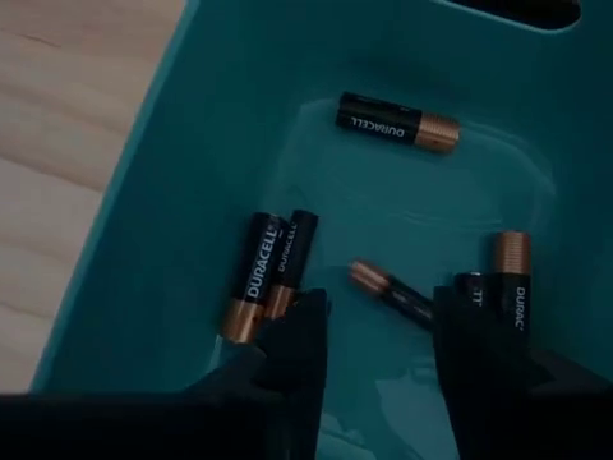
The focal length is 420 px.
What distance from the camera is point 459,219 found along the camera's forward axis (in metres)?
0.166

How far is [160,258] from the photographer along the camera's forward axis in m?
0.116

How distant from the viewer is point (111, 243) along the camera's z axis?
96 mm

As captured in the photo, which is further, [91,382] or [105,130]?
[105,130]

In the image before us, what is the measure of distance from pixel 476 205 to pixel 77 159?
0.168 meters

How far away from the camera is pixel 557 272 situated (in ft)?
0.497

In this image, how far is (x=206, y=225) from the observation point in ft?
0.449

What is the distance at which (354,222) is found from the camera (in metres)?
0.168

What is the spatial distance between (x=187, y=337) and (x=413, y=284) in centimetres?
8.7

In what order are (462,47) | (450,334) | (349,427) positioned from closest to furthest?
(450,334), (462,47), (349,427)

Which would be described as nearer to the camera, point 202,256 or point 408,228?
point 202,256

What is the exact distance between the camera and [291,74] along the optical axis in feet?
0.507

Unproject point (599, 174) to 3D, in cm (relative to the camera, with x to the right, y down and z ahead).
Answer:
(10.5, -2.0, 14.2)

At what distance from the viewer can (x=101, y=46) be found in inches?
7.34

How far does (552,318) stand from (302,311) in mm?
108

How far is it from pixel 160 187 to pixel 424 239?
0.104 metres

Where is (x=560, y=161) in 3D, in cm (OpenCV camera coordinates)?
(10.0, -2.7, 15.8)

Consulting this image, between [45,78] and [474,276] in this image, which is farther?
[45,78]

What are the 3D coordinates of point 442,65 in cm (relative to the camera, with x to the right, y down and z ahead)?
(4.9, -5.9, 14.8)

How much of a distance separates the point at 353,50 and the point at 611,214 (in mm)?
107

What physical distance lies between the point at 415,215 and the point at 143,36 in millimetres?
142

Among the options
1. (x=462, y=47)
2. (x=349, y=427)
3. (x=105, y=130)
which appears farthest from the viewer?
(x=105, y=130)

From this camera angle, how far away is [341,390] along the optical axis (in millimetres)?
160
